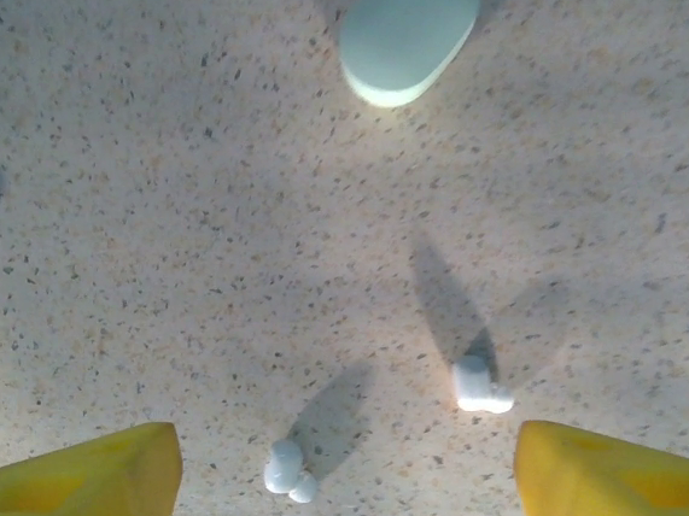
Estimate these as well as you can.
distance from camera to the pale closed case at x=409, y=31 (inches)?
6.9 inches

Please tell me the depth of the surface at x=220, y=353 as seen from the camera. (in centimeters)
20.2 centimeters

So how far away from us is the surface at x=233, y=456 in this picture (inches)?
7.9 inches

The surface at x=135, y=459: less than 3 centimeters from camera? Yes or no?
No

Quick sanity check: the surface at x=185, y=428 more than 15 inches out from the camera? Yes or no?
No

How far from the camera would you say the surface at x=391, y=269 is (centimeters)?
19.8 centimeters

